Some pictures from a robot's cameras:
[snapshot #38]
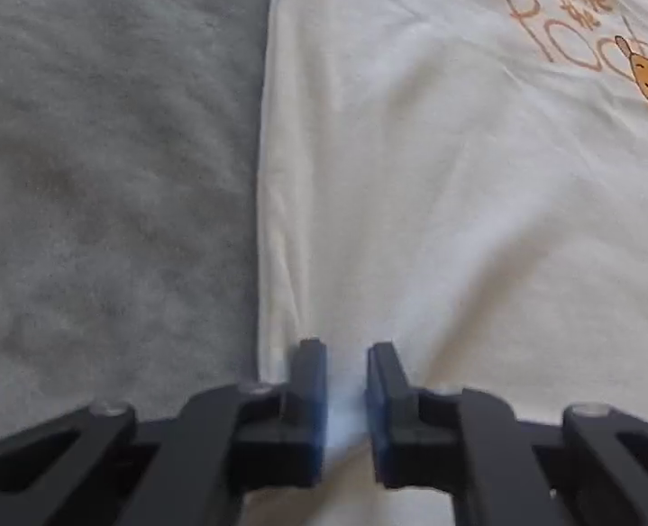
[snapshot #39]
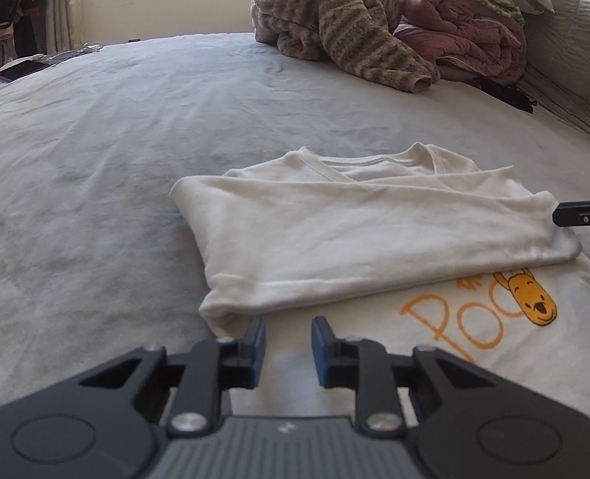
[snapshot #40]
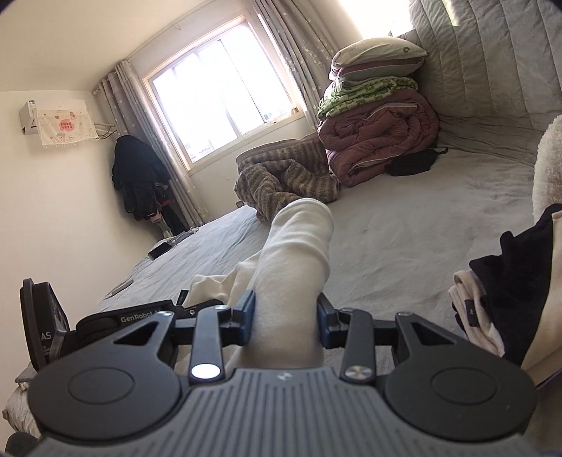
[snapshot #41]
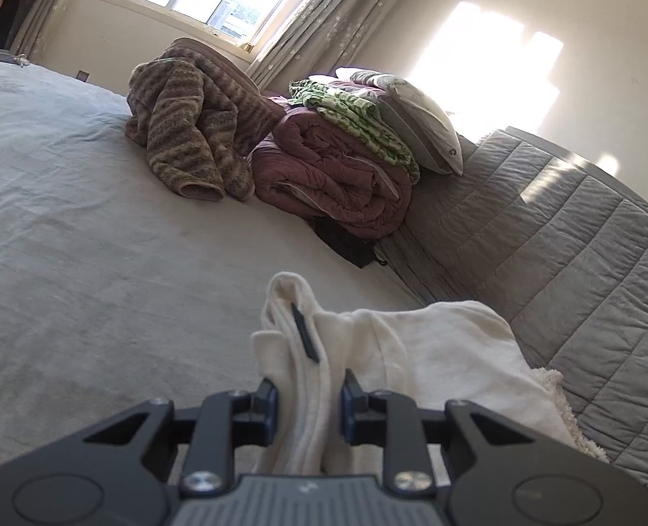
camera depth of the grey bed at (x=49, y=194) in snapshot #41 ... 0.393 metres
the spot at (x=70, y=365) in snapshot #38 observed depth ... 0.135 metres
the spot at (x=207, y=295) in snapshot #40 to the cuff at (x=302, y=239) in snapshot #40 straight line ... 0.152 metres
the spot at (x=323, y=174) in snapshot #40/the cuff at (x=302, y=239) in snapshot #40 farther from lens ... The spot at (x=323, y=174) in snapshot #40
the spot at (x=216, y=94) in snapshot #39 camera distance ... 0.469 metres
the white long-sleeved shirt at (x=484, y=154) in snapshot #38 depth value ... 0.224 metres
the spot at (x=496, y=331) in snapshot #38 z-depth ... 0.184 metres
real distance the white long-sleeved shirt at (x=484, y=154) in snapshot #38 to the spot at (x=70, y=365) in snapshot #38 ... 0.152 metres
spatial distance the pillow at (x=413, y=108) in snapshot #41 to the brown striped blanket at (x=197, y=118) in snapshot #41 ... 0.615 metres
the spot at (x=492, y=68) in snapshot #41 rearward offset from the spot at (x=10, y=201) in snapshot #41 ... 0.979 metres
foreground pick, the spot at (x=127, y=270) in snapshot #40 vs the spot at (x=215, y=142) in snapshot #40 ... The spot at (x=127, y=270) in snapshot #40
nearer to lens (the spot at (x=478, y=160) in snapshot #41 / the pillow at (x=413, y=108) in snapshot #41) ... The pillow at (x=413, y=108) in snapshot #41
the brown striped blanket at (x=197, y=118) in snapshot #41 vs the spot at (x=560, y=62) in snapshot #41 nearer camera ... The brown striped blanket at (x=197, y=118) in snapshot #41
